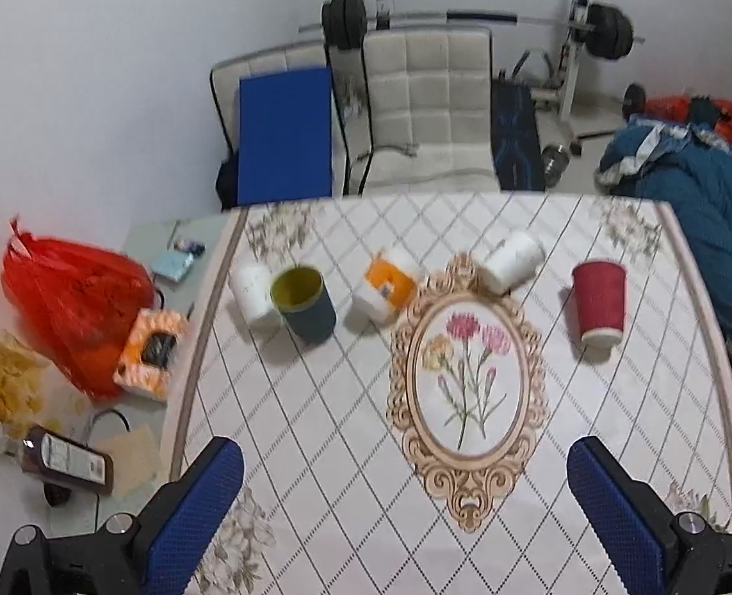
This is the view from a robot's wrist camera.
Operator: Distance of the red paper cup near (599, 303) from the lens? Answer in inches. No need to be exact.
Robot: Around 18 in
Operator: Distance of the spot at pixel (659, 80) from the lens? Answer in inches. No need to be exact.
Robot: Around 67 in
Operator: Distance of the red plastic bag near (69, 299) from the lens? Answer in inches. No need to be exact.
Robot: Around 19 in
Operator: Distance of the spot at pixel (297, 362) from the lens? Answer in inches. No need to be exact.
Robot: Around 22 in
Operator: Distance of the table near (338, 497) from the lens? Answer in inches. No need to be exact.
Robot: Around 17 in
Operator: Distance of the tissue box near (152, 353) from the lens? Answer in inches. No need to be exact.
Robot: Around 21 in
